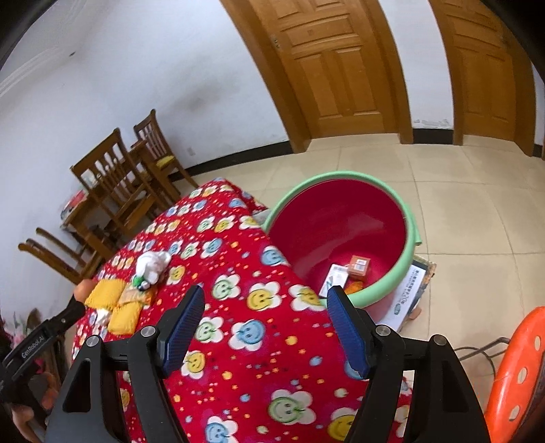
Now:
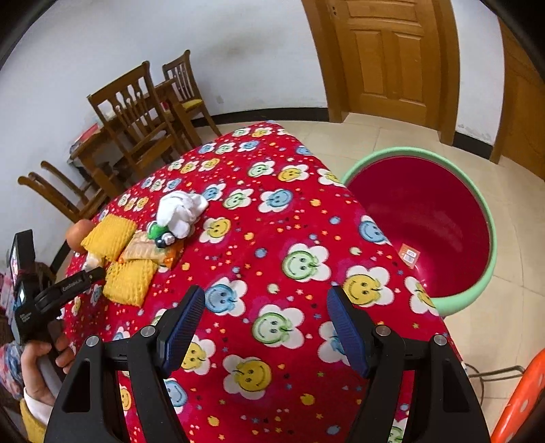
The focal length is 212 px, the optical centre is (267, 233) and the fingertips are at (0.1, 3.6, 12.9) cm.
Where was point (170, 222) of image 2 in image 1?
[144, 273]
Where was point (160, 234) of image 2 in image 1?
[140, 282]
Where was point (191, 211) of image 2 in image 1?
[158, 264]
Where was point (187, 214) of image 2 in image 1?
[155, 266]
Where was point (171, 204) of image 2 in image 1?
[144, 261]
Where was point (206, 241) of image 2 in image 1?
[170, 283]
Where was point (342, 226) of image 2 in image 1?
[250, 257]
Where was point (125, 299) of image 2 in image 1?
[123, 329]
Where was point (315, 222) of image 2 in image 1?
[233, 258]
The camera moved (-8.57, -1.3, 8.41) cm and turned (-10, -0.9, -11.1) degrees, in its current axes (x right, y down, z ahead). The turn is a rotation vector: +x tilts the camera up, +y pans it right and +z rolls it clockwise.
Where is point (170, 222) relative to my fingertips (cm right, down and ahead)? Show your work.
Match in image 1: (144, 273)
Lens distortion: too large to triangulate
Estimated depth ≈ 19.5 cm
Right of the camera ≈ -9.7 cm
Down from the camera ≈ -1.1 cm
From the fingertips = (right, down, depth) - fingertips = (-9.7, -1.1, 19.5) - (0.1, 3.6, 12.9) = (-9.8, -4.7, 6.6) cm
Between the fingers? no
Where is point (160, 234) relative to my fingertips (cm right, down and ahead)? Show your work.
Match in image 1: (140, 282)
Lens distortion: too large to triangulate
Estimated depth ≈ 20.1 cm
Right of the camera ≈ -11.2 cm
Down from the camera ≈ 0.1 cm
From the fingertips = (right, down, depth) - fingertips = (-11.2, 0.1, 20.1) - (0.1, 3.6, 12.9) = (-11.3, -3.5, 7.2) cm
Between the fingers? no
